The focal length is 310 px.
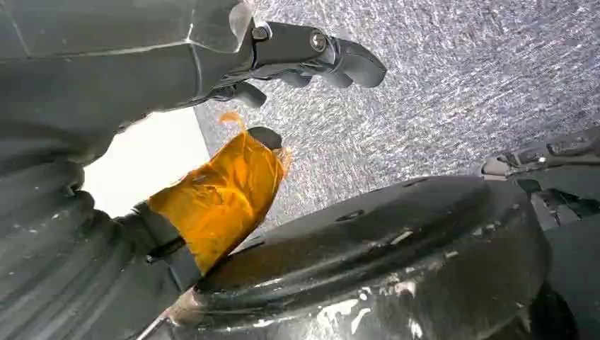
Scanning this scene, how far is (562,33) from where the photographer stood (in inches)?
8.75

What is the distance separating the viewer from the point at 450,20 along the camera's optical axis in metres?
0.27

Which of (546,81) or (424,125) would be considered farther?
(424,125)

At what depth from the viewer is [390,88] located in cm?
33.4

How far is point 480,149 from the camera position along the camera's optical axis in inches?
11.14

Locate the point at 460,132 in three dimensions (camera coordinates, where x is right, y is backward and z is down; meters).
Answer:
(0.154, -0.291, -0.038)

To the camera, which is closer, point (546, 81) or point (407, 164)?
point (546, 81)

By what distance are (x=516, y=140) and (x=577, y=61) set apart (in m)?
0.07

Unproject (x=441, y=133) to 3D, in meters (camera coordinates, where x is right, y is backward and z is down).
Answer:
(0.142, -0.305, -0.038)

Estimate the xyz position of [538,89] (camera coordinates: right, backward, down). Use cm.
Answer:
(18.9, -24.1, -6.5)

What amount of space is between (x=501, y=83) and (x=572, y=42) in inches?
1.95

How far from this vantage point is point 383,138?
35.5 cm

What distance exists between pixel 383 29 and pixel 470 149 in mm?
152

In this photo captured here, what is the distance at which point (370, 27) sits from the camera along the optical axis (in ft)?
1.10

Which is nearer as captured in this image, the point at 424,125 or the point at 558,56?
the point at 558,56

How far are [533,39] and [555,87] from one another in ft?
0.13

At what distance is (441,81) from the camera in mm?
293

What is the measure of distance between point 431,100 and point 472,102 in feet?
0.13

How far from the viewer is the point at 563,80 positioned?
0.23 metres

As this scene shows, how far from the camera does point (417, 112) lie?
0.32m
